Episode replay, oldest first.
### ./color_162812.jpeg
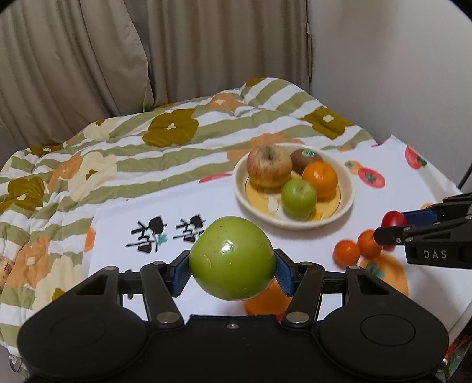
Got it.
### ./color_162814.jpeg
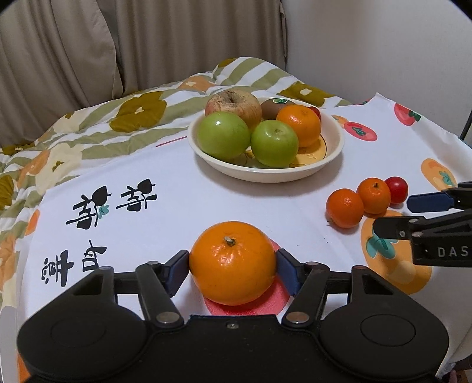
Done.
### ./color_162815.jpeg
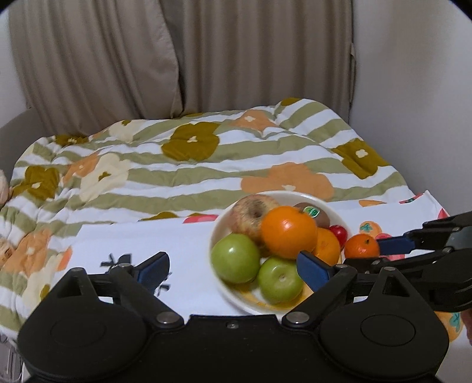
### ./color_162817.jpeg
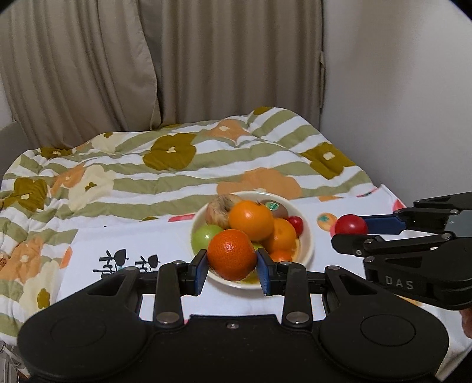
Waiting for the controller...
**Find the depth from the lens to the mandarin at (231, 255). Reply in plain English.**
It's 13.0 cm away.

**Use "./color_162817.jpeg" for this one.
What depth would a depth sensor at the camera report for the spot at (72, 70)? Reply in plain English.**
Estimated at 84.1 cm.

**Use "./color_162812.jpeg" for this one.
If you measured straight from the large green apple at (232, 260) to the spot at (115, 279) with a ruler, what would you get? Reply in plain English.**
About 6.1 cm.

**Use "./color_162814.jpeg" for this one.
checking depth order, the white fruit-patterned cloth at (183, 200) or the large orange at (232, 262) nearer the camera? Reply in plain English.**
It looks like the large orange is nearer.

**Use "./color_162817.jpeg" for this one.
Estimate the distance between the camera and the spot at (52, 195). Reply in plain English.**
That's 77.0 cm.

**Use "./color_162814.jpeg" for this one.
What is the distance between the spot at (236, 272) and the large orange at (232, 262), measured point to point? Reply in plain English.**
Close to 0.6 cm.

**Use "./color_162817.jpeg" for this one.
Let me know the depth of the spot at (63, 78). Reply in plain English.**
Roughly 85.9 cm.

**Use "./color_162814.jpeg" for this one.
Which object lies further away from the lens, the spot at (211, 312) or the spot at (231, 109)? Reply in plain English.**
Looks like the spot at (231, 109).

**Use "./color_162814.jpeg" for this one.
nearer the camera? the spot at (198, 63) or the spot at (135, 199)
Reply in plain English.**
It's the spot at (135, 199).

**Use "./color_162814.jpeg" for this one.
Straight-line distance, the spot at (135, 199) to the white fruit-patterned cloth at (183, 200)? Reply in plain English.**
They're about 6.0 cm apart.

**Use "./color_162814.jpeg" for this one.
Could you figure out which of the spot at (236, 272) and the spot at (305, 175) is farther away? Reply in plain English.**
It's the spot at (305, 175).

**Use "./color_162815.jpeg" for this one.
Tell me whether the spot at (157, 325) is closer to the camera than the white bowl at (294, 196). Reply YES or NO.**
YES

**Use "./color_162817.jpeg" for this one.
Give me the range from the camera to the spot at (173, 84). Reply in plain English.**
That's 107.0 cm.

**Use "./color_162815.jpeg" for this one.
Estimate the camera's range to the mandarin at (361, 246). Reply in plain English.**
The camera is 18.1 cm from the mandarin at (361, 246).

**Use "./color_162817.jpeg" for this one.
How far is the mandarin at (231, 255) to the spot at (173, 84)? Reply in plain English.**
About 122.0 cm.

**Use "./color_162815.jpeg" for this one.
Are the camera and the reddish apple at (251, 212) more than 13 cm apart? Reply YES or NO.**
YES

